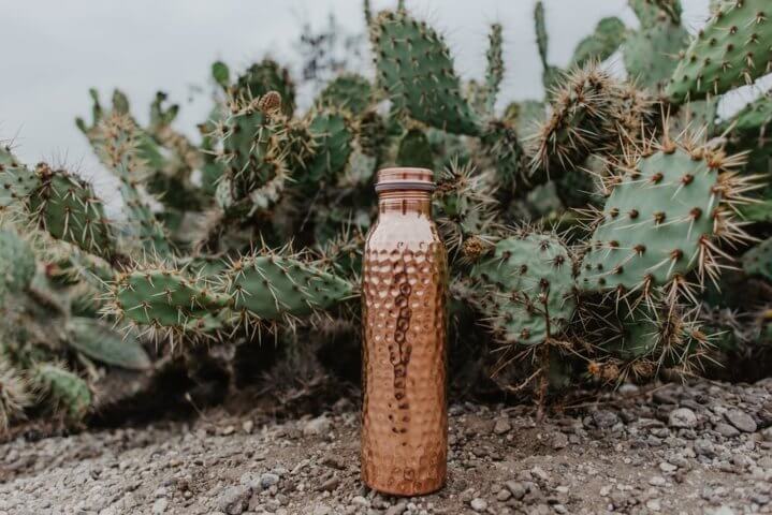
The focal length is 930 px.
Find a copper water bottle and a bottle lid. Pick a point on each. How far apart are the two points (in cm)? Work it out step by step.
Copper water bottle: pixel (404, 339), depth ~ 77.4 cm
Bottle lid: pixel (405, 179), depth ~ 76.8 cm
Difference in the image plane ~ 13.3 cm
Depth difference = 77.4 - 76.8 = 0.6 cm
Distance = sqrt(difference in the image plane**2 + depth difference**2) = sqrt(13.3**2 + 0.6**2) = 13.3 cm
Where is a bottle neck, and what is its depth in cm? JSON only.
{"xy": [405, 203], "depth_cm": 77.5}
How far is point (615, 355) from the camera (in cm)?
89.5
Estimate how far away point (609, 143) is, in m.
0.984
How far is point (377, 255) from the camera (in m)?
0.775
